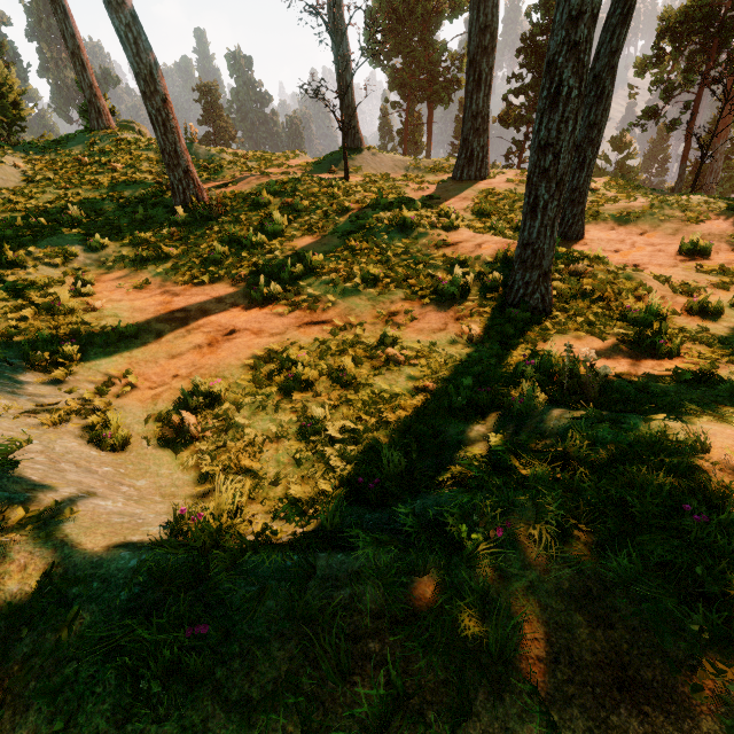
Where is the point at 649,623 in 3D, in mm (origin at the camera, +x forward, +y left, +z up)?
(1880, -1448, -1313)

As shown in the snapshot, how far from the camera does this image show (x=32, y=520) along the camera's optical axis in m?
2.45

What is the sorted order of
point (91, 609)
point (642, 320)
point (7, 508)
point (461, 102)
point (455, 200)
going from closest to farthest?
point (91, 609) < point (7, 508) < point (642, 320) < point (455, 200) < point (461, 102)

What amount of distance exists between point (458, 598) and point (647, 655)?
92 cm

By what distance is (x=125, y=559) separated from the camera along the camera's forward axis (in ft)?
7.07

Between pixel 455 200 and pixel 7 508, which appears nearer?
pixel 7 508

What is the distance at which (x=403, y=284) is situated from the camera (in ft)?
26.2

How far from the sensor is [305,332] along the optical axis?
6906 mm

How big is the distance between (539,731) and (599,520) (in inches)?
51.7

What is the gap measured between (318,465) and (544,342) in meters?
4.20

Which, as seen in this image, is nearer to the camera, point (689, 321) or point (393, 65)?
point (689, 321)

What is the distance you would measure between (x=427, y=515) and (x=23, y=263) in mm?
10717

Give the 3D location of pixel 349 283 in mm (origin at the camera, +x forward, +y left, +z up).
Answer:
(7891, 382, 1788)

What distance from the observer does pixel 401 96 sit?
49.1 meters

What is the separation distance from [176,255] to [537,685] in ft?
35.8

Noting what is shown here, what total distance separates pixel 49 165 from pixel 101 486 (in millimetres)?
18641

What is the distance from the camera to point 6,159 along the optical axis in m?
14.4

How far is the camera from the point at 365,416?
4.73 m

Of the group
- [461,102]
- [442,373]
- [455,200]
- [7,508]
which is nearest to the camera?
[7,508]

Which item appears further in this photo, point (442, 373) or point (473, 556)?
point (442, 373)

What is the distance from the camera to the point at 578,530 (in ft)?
7.70

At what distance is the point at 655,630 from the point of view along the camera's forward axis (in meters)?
1.85

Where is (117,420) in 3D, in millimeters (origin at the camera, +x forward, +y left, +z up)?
(4402, 2992, -640)
